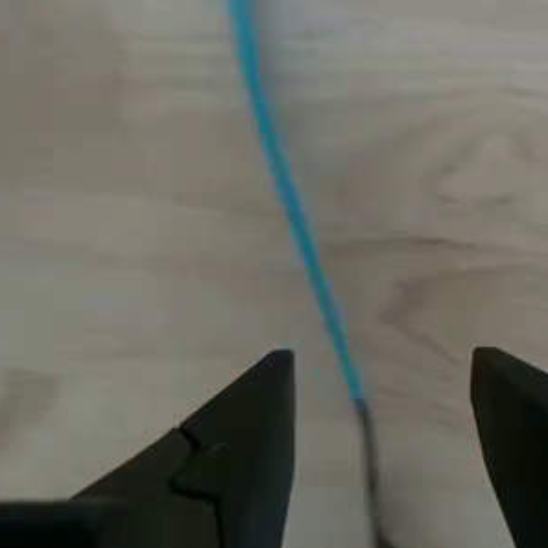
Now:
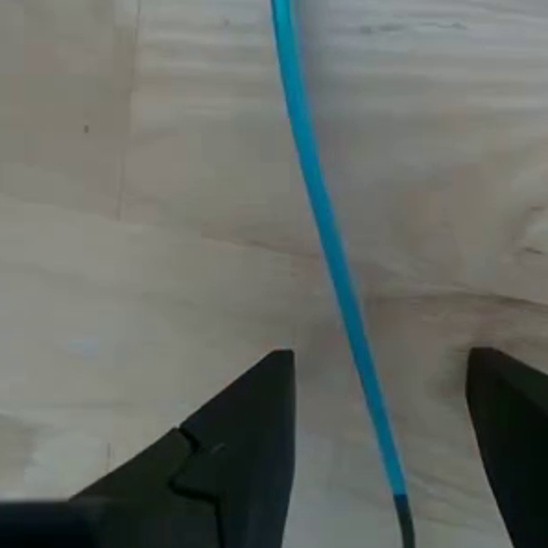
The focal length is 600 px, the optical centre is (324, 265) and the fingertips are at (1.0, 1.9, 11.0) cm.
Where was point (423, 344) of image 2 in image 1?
[370, 281]
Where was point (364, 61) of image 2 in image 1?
[309, 59]
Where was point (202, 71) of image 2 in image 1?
[178, 75]
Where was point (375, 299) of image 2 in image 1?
[328, 248]
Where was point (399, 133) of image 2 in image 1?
[341, 115]
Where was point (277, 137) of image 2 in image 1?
[243, 127]
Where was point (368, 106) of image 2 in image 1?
[315, 94]
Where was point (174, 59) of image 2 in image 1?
[155, 67]
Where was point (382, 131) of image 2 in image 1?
[328, 114]
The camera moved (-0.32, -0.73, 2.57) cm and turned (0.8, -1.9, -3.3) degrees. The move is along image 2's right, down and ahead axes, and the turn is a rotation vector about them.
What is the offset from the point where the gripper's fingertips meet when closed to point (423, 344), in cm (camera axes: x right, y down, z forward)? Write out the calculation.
Match in image 1: (370, 281)
Lens distortion: small
Without the rotation = (370, 281) rotated by (-0.8, 1.9, 3.3) degrees = (389, 293)
Shift in y = 293 - 344 = -51 px
Pixels from centre = 293 - 265 = 28 px
Depth = (focal length * move down - pixels from centre * move ahead) / shift = (600 * (-0.73) - 28 * 2.57) / (-51) = (-438 - 71.96) / (-51) = -509.96 / (-51) = 10.0 cm
Right of the camera = (x - centre x) * depth / focal length = (423 - 324) * 10.0 / 600 = 1.6 cm
Down from the camera = (y - centre y) * depth / focal length = (344 - 265) * 10.0 / 600 = 1.3 cm
Offset = (right, down, depth) - fingertips = (1.6, 1.3, 10.0) - (1.0, 1.9, 11.0) = (0.6, -0.6, -1.0) cm
Would closing now pinch that exact spot? yes
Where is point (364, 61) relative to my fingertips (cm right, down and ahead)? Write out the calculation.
Match in image 1: (309, 59)
Lens distortion: small
Without the rotation = (309, 59) rotated by (-0.8, 1.9, 3.3) degrees = (340, 68)
Shift in x = 340 - 364 = -24 px
Pixels from centre = 340 - 324 = 16 px
Depth = (focal length * move right - pixels from centre * move ahead) / shift = (600 * (-0.32) - 16 * 2.57) / (-24) = (-192 - 41.12) / (-24) = -233.12 / (-24) = 9.7 cm
Right of the camera = (x - centre x) * depth / focal length = (364 - 324) * 9.7 / 600 = 0.6 cm
Down from the camera = (y - centre y) * depth / focal length = (61 - 265) * 9.7 / 600 = -3.3 cm
Offset = (right, down, depth) - fingertips = (0.6, -3.3, 9.7) - (1.0, 1.9, 11.0) = (-0.4, -5.2, -1.3) cm
Would closing now pinch that exact spot? no
